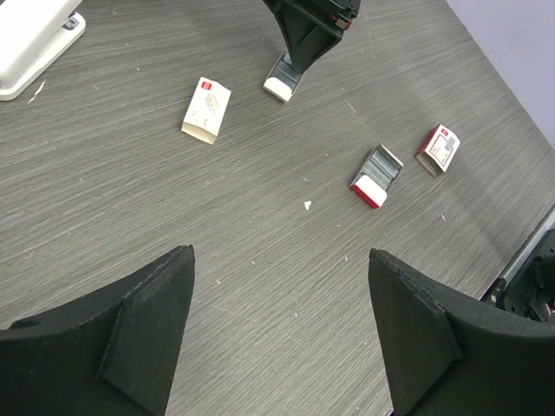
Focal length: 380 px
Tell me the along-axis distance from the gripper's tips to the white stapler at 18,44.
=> 16.9 cm.
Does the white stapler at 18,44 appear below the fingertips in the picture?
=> No.
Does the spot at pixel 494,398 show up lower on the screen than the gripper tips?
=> Yes.
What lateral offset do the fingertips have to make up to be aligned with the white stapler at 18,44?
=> 18.2 cm left.
